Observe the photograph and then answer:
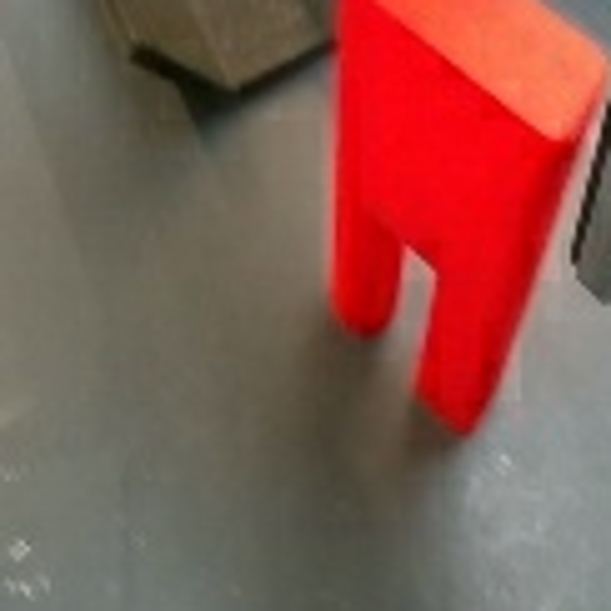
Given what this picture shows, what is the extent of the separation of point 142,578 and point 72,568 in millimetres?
17

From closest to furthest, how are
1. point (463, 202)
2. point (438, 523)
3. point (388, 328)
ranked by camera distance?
point (463, 202)
point (438, 523)
point (388, 328)

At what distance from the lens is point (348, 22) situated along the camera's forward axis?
14.7cm

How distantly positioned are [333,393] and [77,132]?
10.5 centimetres

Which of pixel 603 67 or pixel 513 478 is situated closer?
pixel 603 67

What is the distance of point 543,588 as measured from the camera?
20.0cm

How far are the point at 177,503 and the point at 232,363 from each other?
32 mm

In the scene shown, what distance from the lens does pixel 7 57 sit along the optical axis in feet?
0.87

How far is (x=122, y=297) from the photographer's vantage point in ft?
0.76

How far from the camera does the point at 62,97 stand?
25.8 centimetres

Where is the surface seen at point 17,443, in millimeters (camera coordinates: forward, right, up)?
(217, -75, -26)

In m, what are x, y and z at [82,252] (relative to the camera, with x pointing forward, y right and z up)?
(0.237, -0.065, 0.012)

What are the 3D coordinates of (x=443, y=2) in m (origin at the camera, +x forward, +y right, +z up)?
(0.136, 0.025, 0.041)

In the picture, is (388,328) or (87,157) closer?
(388,328)

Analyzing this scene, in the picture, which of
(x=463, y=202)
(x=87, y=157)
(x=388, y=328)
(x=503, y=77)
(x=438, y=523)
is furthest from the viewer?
(x=87, y=157)

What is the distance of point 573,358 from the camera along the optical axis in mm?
222

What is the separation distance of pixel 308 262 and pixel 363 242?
0.04 meters

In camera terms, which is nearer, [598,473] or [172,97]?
[598,473]

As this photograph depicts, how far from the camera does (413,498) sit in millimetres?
209

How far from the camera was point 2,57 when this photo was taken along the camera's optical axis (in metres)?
0.26

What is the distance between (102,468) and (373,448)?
7.1cm

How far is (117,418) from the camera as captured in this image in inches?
8.62

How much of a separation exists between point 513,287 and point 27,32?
186 mm
